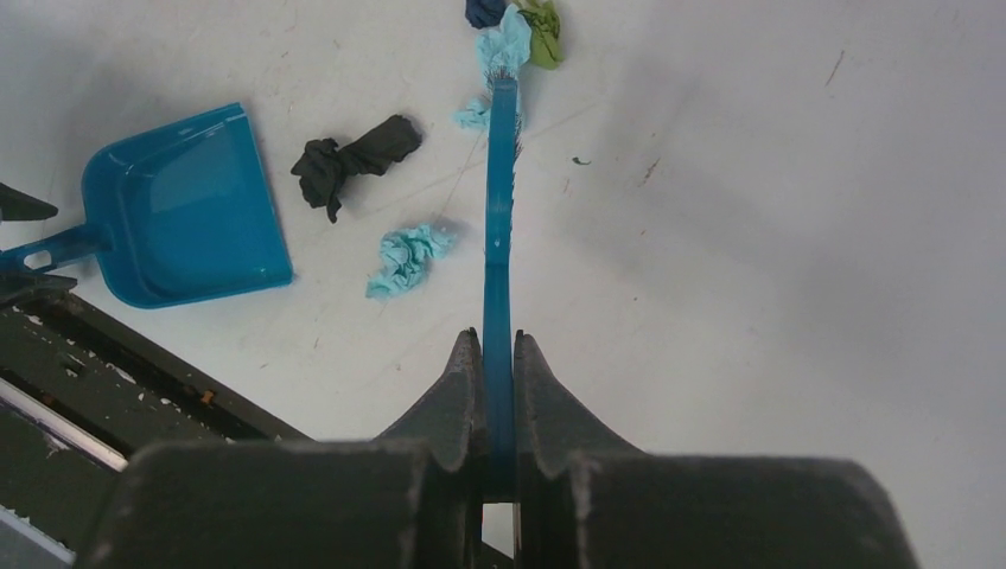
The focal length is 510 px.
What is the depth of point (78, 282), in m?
0.357
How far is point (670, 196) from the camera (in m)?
0.338
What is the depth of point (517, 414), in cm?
8.8
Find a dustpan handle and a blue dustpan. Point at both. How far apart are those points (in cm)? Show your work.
Dustpan handle: at (71, 245), depth: about 34.1 cm
Blue dustpan: at (179, 231), depth: about 35.4 cm
Offset in the image plane: about 6.6 cm
Depth offset = 35.4 - 34.1 = 1.3 cm
Distance = sqrt(offset in the image plane^2 + depth offset^2) = sqrt(6.6^2 + 1.3^2) = 6.7 cm
